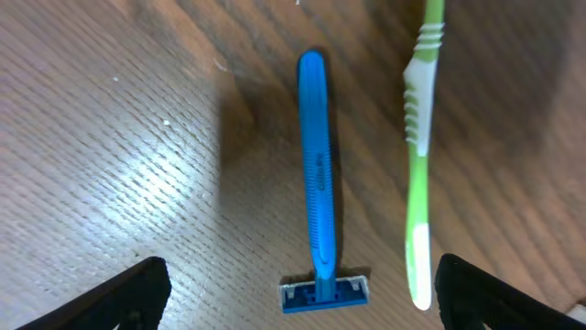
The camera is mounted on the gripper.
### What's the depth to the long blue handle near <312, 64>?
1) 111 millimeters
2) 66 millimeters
1) 111 millimeters

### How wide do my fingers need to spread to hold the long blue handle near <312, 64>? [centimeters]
1.1 centimeters

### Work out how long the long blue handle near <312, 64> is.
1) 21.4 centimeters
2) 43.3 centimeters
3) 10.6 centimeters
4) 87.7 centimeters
3) 10.6 centimeters

